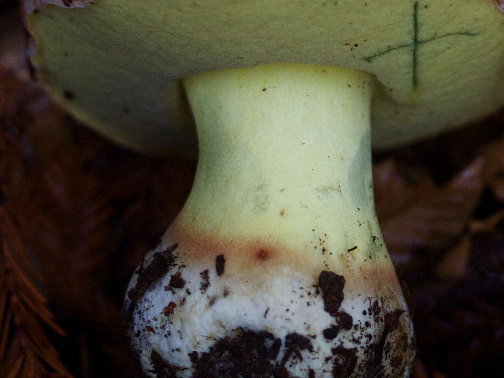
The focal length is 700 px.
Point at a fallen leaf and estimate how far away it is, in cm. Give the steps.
Pixel: (424, 209)
Endpoints: (380, 224), (483, 187)
Span in pixels = sqrt((483 - 380)**2 + (224 - 187)**2) = 109 px
Actual span ~ 3.6 cm
Depth = focal length * actual span / span in pixels = 700 * 3.6 / 109 = 23.1 cm
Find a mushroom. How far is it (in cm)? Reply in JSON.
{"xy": [273, 128], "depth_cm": 17.2}
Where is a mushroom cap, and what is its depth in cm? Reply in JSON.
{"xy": [273, 13], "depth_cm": 14.9}
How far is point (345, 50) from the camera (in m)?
0.167
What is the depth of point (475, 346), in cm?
19.8
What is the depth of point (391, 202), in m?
0.232
